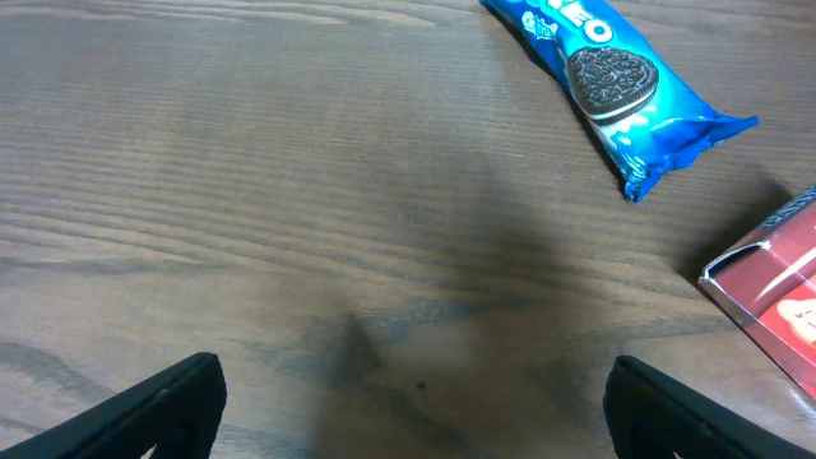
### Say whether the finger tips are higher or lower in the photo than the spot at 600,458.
Higher

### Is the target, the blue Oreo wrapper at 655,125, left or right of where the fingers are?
Right

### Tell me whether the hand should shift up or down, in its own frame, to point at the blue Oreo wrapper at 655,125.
Up

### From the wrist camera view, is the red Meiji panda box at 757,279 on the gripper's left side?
No

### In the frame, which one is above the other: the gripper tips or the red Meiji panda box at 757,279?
The red Meiji panda box at 757,279

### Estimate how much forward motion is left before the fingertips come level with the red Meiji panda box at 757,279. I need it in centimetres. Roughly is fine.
About 5 centimetres

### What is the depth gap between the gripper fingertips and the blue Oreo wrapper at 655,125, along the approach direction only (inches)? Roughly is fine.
About 4 inches

